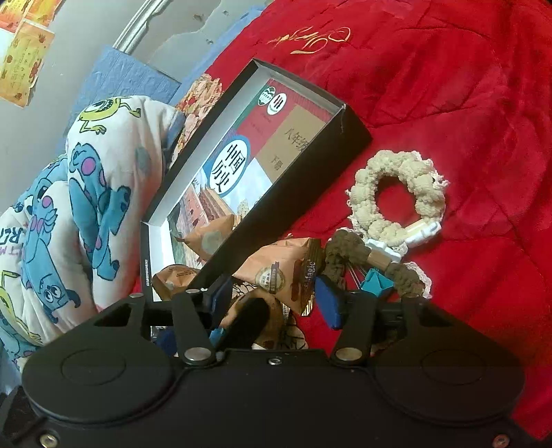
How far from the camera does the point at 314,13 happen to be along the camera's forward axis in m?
0.323

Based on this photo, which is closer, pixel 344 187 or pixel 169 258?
pixel 344 187

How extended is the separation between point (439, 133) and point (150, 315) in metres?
0.185

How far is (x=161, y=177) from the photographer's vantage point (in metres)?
0.485

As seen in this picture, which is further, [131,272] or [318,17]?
[131,272]

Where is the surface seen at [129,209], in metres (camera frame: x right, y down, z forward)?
(-0.258, -0.014, 0.408)

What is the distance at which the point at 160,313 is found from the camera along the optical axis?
81mm

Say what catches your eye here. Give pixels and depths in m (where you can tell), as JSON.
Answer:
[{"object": "cream crochet ring", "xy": [397, 193]}, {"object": "red bed blanket", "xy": [449, 103], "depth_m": 0.133}, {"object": "textbook", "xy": [242, 162], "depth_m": 0.289}]

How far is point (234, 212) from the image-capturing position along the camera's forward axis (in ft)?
0.876

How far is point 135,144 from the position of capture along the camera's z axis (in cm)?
43.3

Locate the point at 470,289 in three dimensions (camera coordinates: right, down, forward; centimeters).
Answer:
(10.0, 3.7, 9.9)

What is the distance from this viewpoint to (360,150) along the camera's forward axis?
181 millimetres

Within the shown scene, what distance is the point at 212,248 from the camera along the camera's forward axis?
0.226 metres

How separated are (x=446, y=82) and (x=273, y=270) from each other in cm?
17.5

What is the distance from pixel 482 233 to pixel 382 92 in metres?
0.132

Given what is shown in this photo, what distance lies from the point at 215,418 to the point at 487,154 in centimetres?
17.0

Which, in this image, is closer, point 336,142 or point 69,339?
point 69,339

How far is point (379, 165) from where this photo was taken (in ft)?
0.477
